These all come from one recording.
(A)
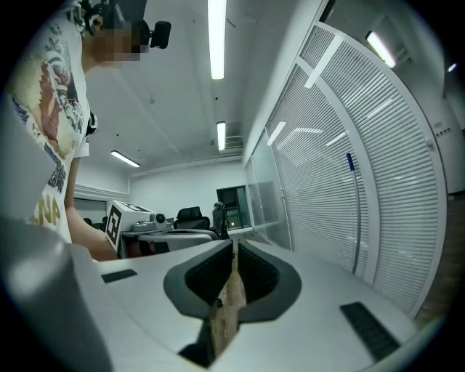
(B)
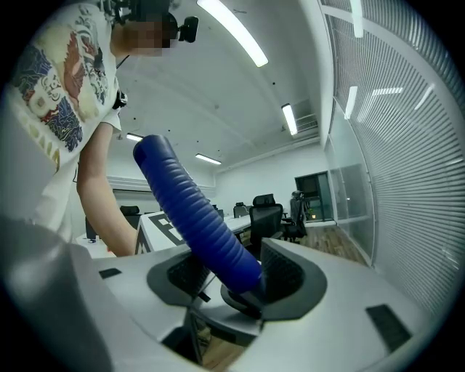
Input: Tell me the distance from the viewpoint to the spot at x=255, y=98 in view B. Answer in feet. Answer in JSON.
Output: {"value_ft": 8}
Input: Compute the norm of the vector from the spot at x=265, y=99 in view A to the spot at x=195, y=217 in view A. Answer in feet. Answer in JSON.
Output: {"value_ft": 7}
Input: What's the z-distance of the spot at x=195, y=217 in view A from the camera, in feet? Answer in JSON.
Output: {"value_ft": 5}
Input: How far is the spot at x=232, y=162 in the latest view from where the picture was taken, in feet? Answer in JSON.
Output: {"value_ft": 17}
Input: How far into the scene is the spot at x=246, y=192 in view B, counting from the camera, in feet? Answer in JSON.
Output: {"value_ft": 16}
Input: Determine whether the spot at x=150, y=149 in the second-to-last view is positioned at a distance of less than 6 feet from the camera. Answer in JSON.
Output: {"value": false}
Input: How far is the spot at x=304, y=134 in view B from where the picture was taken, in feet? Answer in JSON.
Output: {"value_ft": 11}
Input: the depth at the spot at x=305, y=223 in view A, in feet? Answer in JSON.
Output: {"value_ft": 4}
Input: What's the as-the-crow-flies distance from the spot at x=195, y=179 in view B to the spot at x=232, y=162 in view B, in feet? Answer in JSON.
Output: {"value_ft": 6}
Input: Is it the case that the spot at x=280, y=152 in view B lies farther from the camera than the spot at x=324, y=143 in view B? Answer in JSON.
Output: {"value": true}
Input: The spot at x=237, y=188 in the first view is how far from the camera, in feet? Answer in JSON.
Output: {"value_ft": 15}
